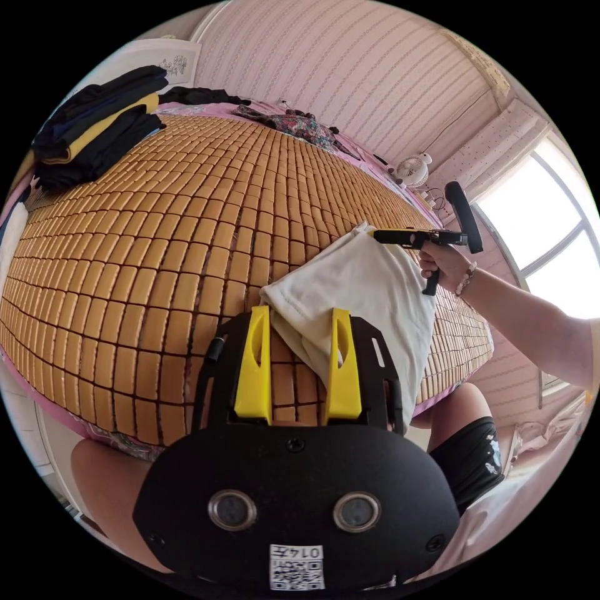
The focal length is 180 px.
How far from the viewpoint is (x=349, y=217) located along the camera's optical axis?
390 mm

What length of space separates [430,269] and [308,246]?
0.245m

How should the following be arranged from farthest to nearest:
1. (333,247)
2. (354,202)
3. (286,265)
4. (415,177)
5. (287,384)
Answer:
(415,177), (354,202), (333,247), (286,265), (287,384)

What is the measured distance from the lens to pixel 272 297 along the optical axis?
0.620 feet

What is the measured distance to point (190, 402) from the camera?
0.126m

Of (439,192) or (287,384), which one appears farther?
(439,192)

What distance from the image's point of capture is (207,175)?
0.814 feet

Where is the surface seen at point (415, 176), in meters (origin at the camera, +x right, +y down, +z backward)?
(0.797, -0.914, -0.888)

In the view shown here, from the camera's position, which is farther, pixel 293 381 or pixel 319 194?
pixel 319 194

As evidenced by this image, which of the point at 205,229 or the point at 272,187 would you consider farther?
the point at 272,187

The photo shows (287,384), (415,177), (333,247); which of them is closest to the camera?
(287,384)

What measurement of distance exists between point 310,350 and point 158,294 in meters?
0.175

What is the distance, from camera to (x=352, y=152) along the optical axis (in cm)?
85.9

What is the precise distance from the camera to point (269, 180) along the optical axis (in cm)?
31.3

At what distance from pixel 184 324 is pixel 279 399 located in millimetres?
121

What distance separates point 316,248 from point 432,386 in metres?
0.357

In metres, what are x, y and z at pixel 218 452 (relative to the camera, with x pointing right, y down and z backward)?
(-0.027, 0.047, -0.041)

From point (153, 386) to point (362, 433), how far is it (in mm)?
172

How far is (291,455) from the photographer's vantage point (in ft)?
0.139

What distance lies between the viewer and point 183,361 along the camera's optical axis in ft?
0.450

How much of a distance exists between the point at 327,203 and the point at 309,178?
4.28 inches

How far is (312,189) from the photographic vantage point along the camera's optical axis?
0.375m

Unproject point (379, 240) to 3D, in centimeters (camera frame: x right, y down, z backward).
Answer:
(15.5, -13.3, -32.3)
